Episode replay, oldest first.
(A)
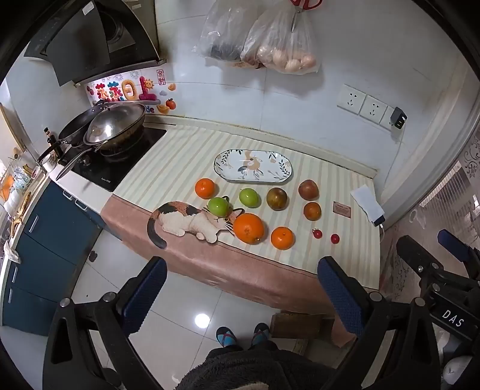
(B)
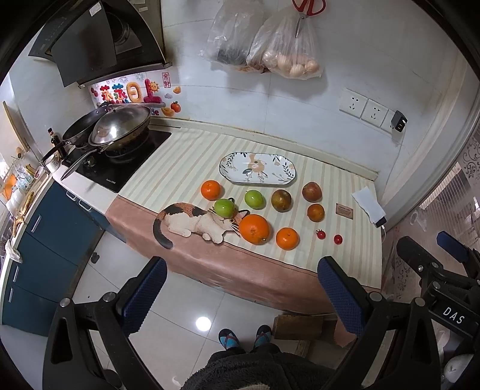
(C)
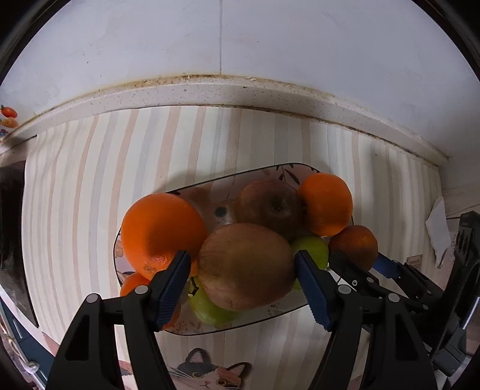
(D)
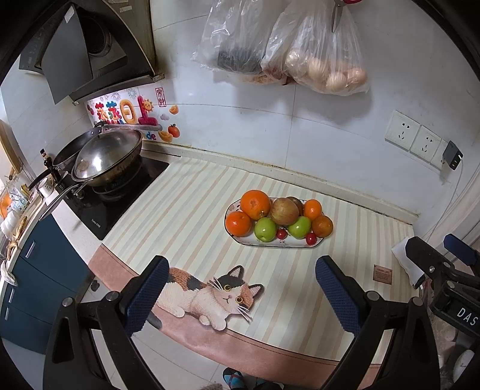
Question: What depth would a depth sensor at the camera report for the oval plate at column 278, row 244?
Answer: roughly 43.8 cm

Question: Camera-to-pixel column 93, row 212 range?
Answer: roughly 52.5 cm

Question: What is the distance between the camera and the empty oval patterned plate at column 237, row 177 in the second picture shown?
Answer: roughly 63.5 cm

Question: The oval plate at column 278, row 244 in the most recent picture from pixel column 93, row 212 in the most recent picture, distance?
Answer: roughly 65.6 cm

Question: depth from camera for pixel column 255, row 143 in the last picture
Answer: roughly 55.5 cm

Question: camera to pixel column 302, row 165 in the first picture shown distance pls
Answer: roughly 67.3 cm

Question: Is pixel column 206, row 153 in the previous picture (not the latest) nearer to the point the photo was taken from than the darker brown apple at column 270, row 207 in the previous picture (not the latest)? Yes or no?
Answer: no

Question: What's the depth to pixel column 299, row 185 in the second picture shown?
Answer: roughly 63.2 cm

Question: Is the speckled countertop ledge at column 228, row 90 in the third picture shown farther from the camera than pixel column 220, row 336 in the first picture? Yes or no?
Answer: no

